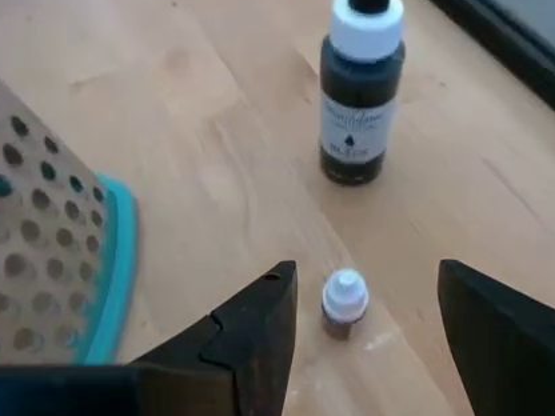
Relative move from jaws to the white cap located at <344, 290>, in centimetres? 0.4 cm to the left / 2.6 cm down / 3.7 cm forward.
how much further does the gripper need to advance to be level with the black bottle
[centimetres] 7.3 cm.
Homework: in the wrist camera image, how far above or below the gripper axis is the black bottle, in centimetres? 5.2 cm up.
